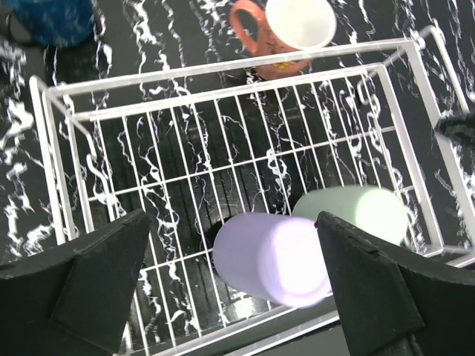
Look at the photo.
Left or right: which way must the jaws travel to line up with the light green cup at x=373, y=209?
right
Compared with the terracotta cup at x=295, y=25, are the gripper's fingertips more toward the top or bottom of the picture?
bottom
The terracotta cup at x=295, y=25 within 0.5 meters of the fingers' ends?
yes
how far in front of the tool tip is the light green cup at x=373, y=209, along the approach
0.056 meters
